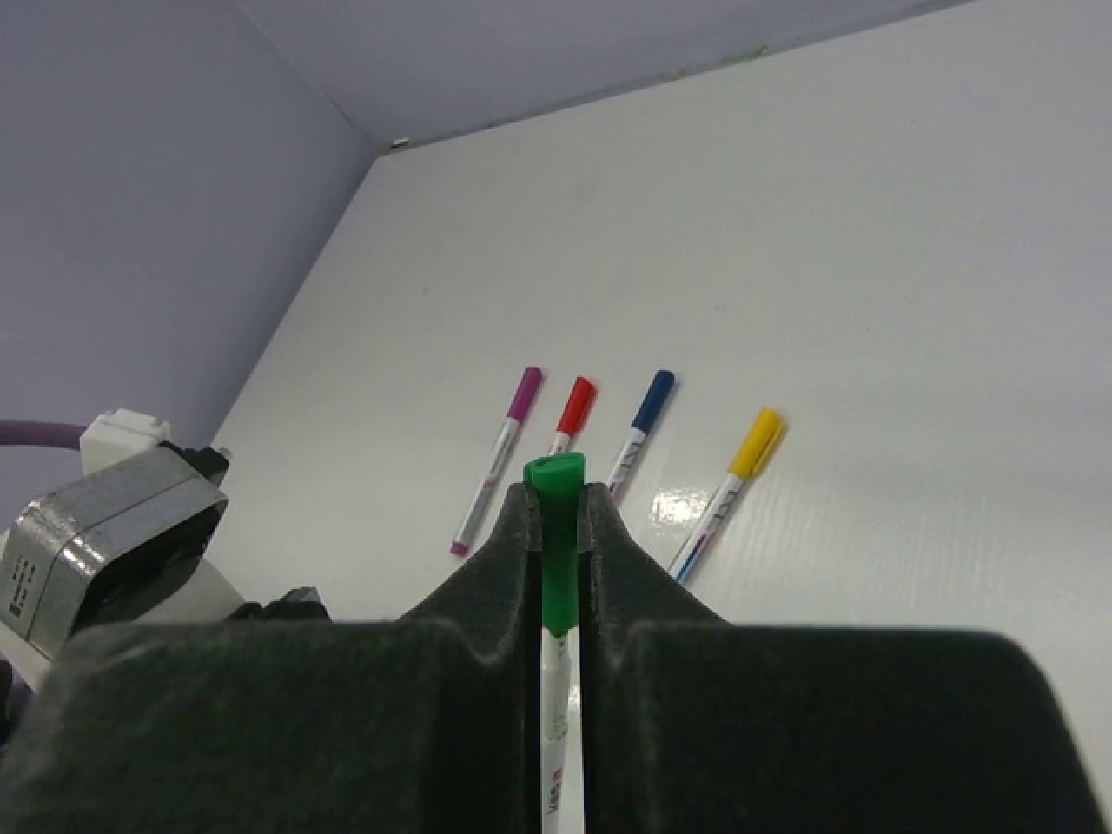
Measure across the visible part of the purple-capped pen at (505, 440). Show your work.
True span ~ 14.1 cm
Edge pixels: (458, 555), (536, 367)
Span in the image = sqrt((536 - 458)**2 + (555 - 367)**2) = 204 px
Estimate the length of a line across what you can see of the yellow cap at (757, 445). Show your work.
True span ~ 4.1 cm
Edge pixels: (740, 477), (776, 412)
Span in the image = sqrt((776 - 740)**2 + (477 - 412)**2) = 74 px
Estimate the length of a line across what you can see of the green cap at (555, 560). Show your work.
True span ~ 3.5 cm
Edge pixels: (555, 456), (555, 635)
Span in the image = 635 - 456 = 179 px
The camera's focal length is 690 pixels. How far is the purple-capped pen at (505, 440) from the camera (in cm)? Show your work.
Distance = focal length * true span / span in the image = 690 * 14.1 / 204 = 47.7 cm
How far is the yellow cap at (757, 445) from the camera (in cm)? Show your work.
Distance = focal length * true span / span in the image = 690 * 4.1 / 74 = 38.2 cm
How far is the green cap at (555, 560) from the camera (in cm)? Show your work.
Distance = focal length * true span / span in the image = 690 * 3.5 / 179 = 13.5 cm
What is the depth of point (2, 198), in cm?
59.2
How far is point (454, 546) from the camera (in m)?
0.45
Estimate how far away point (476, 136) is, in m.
0.72
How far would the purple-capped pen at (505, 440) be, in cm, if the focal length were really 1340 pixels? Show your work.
Distance = focal length * true span / span in the image = 1340 * 14.1 / 204 = 92.6 cm
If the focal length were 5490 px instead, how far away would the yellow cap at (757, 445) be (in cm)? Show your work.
Distance = focal length * true span / span in the image = 5490 * 4.1 / 74 = 304.2 cm
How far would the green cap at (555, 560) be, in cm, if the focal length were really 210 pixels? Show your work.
Distance = focal length * true span / span in the image = 210 * 3.5 / 179 = 4.1 cm
